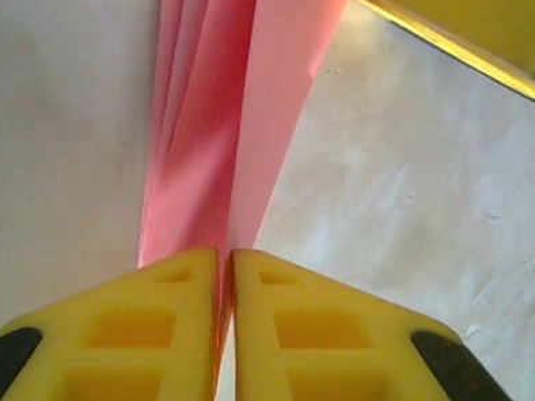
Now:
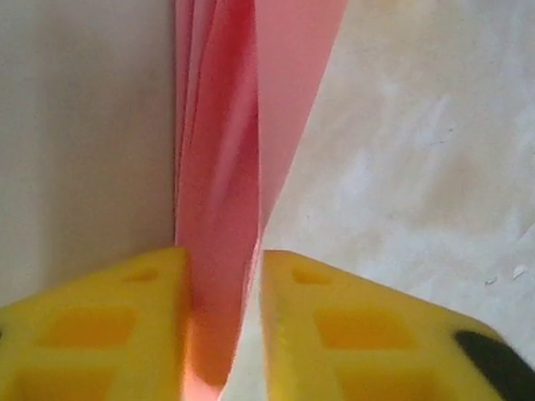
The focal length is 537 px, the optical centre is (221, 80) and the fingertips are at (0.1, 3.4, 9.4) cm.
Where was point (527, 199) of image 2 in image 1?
[481, 261]
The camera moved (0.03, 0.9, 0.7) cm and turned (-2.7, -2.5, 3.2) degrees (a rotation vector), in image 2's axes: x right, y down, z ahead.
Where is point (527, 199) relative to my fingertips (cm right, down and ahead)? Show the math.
Same point in image 1: (481, 261)
Lens distortion: small
Corrected for the turn = (481, 261) rotated by (2.7, 2.5, -3.2) degrees = (516, 222)
Disparity in y = 222 - 199 = 23 px
Pixels from centre = 222 - 80 = 142 px
Depth = (focal length × move down - pixels from centre × move ahead) / disparity = (537 × 0.9 - 142 × 0.7) / 23 = (483.3 - 99.4) / 23 = 383.9 / 23 = 16.7 cm
Right of the camera = (x - centre x) × depth / focal length = (527 - 221) × 16.7 / 537 = 9.5 cm
Down from the camera = (y - centre y) × depth / focal length = (199 - 80) × 16.7 / 537 = 3.7 cm
From the fingertips = (right, down, depth) - fingertips = (9.5, 3.7, 16.7) - (0.1, 3.4, 9.4) = (9.4, 0.3, 7.3) cm
Between the fingers? no
